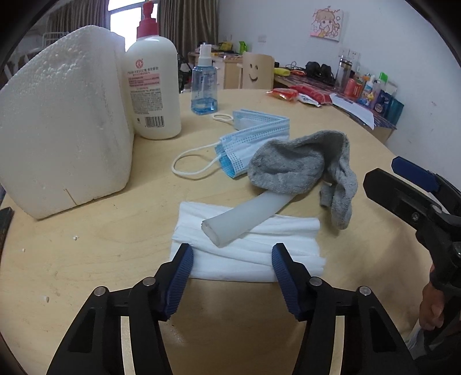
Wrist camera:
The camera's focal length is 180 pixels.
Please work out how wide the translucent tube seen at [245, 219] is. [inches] Roughly 0.8 inches
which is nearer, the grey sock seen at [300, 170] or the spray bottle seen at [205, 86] The grey sock
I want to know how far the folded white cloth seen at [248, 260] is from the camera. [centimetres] Roughly 11.5 centimetres
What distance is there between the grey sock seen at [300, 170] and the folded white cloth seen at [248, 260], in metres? Roughly 0.091 metres
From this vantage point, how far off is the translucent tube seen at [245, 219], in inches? Roughly 5.0 inches
